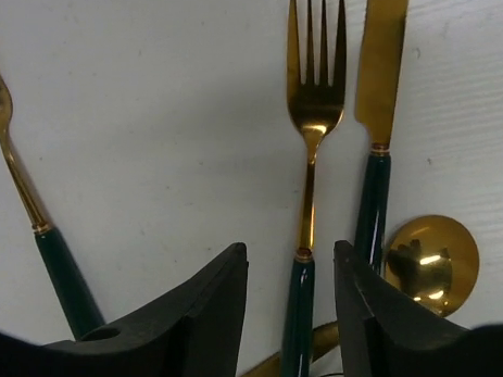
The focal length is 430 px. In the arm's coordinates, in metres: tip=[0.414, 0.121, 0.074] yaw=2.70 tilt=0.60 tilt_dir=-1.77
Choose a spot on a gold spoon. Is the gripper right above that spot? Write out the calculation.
Gold spoon: pixel (432, 263)
Spot straight below the gripper: (309, 210)
Offset right in the image: about 0.054 m
Offset up in the image: about -0.022 m
Image right, in the arm's axes = (cos(yaw), sin(yaw)) = (cos(2.70), sin(2.70)) = (-0.904, 0.427)
Image up, in the arm's axes = (-sin(yaw), cos(yaw)) = (-0.427, -0.904)
Move = offset right * image right + offset up * image up = 0.054 * (-0.904, 0.427) + (-0.022) * (-0.427, -0.904) = (-0.039, 0.043) m
New position = tip + move = (0.414, 0.121) + (-0.039, 0.043) = (0.375, 0.164) m
Distance to move = sqrt((-0.039)^2 + 0.043^2) = 0.058 m
Lined up (within 0.02 m)? 0.058 >= 0.02, so no
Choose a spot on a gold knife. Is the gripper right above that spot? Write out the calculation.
Gold knife: pixel (387, 40)
Spot straight below the gripper: (309, 210)
Offset right in the image: about 0.031 m
Offset up in the image: about 0.070 m
Image right, in the arm's axes = (cos(yaw), sin(yaw)) = (cos(2.70), sin(2.70)) = (-0.904, 0.427)
Image up, in the arm's axes = (-sin(yaw), cos(yaw)) = (-0.427, -0.904)
Move = offset right * image right + offset up * image up = 0.031 * (-0.904, 0.427) + 0.070 * (-0.427, -0.904) = (-0.058, -0.050) m
New position = tip + move = (0.414, 0.121) + (-0.058, -0.050) = (0.356, 0.071) m
Distance to move = sqrt((-0.058)^2 + (-0.050)^2) = 0.077 m
Lined up (within 0.02 m)? 0.077 >= 0.02, so no
